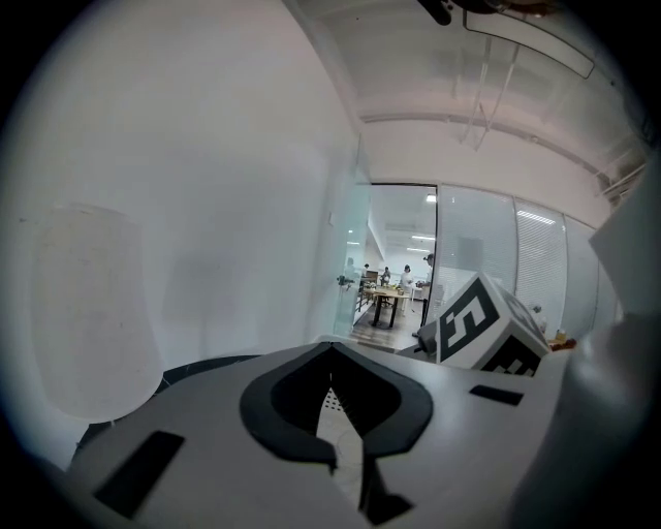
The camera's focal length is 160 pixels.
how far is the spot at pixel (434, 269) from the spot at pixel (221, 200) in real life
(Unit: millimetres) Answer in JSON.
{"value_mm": 1984}
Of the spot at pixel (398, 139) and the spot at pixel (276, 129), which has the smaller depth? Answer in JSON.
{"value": "spot at pixel (276, 129)"}
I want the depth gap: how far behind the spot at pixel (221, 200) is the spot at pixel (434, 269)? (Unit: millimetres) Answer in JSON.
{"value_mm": 1224}
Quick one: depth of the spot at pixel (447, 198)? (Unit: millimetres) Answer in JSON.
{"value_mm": 1585}
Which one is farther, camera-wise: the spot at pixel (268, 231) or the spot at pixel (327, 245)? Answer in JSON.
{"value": "spot at pixel (327, 245)"}
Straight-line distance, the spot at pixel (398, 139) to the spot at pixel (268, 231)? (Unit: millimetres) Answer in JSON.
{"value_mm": 2411}
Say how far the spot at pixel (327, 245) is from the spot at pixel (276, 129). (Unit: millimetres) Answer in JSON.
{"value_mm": 776}
